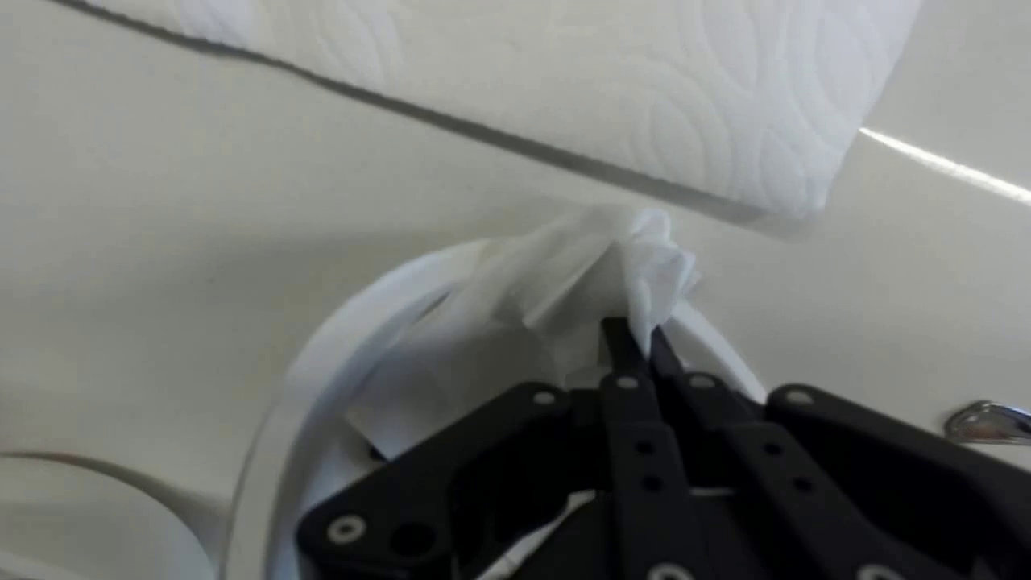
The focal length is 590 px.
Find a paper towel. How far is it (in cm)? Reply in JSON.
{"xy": [592, 268], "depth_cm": 17.5}
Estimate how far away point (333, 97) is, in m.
0.145
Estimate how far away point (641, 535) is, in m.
0.075
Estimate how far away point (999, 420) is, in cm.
22.0
